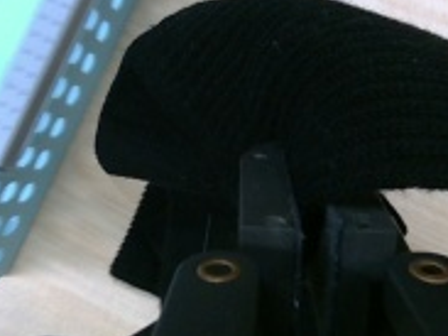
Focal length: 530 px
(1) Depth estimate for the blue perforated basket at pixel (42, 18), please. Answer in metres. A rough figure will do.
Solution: 0.17 m
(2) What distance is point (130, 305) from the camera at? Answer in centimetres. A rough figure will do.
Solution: 24 cm
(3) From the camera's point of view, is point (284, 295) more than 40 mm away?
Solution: Yes
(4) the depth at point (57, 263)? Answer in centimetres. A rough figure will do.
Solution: 25 cm
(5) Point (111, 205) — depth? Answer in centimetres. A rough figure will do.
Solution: 24 cm
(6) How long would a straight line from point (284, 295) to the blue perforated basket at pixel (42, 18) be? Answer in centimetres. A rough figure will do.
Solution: 13 cm
